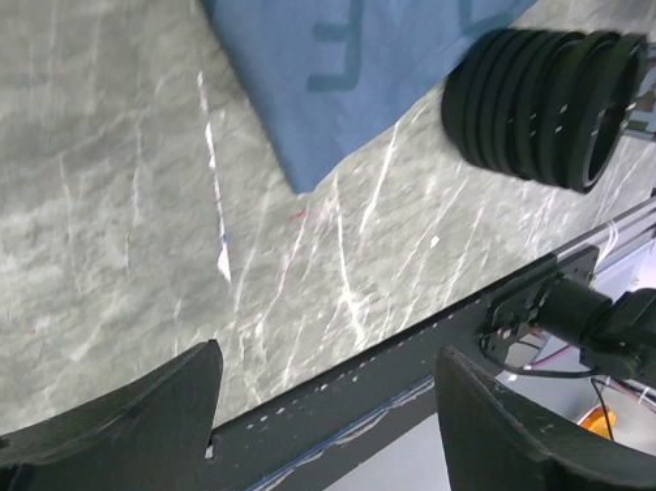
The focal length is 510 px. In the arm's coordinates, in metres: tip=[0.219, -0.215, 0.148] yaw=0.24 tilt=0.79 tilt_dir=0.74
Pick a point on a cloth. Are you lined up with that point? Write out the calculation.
Cloth: at (335, 56)
Spot straight below the gripper: (141, 218)
Offset right in the picture ≈ 0.106 m
Offset up in the picture ≈ 0.065 m
Picture right, in the arm's axes = (cos(yaw), sin(yaw)) = (cos(0.24), sin(0.24)) = (0.971, 0.238)
Picture up, in the arm's axes = (-sin(yaw), cos(yaw)) = (-0.238, 0.971)
Move = offset right · picture right + offset up · picture up = 0.106 · (0.971, 0.238) + 0.065 · (-0.238, 0.971) = (0.087, 0.088) m
Target = tip + move = (0.219, -0.215) + (0.087, 0.088) = (0.306, -0.127) m
Length of the move = √(0.087² + 0.088²) = 0.124 m
Lined up (within 0.02 m)? 0.124 ≥ 0.02, so no
